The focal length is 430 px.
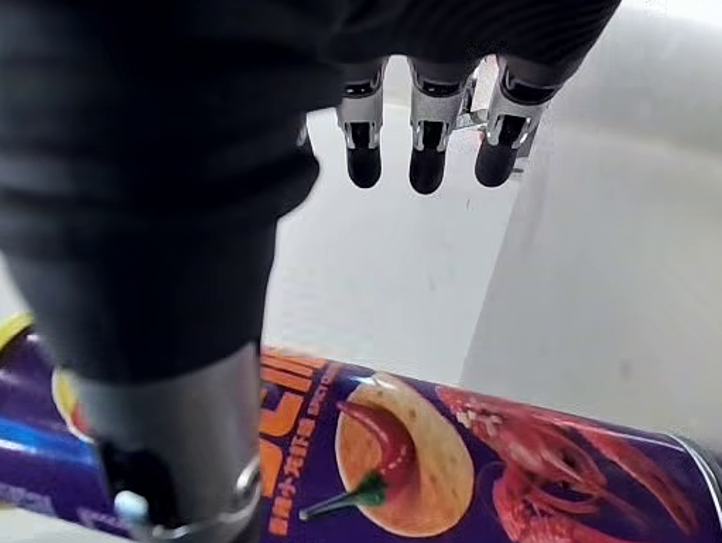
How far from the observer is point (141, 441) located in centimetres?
6.9

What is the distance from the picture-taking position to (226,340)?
6.5 cm

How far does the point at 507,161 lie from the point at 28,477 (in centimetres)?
19.4

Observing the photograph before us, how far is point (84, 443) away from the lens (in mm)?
116

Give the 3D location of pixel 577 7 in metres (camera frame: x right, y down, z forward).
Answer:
(0.037, -0.045, 0.072)

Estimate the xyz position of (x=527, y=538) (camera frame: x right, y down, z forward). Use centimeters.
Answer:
(4.1, 6.5, 10.5)

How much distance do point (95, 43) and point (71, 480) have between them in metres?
0.120

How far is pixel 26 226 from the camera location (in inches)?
1.93

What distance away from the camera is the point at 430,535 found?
4.19 inches

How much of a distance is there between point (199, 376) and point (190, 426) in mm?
10

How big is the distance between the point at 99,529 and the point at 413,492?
0.088 meters

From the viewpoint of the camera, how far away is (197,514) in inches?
3.09

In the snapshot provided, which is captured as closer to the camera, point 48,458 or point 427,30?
point 427,30

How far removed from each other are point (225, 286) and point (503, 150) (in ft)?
0.472

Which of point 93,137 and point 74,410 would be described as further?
point 74,410

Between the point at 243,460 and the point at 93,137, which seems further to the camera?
the point at 243,460

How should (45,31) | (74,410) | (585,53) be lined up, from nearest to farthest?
1. (45,31)
2. (585,53)
3. (74,410)

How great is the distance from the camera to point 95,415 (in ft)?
0.221

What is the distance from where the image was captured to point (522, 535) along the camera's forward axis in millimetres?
106

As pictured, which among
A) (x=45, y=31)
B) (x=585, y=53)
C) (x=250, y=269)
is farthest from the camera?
(x=585, y=53)

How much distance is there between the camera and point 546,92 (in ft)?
0.400

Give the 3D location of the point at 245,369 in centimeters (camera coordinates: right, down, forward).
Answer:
(-1.9, 1.6, 7.1)
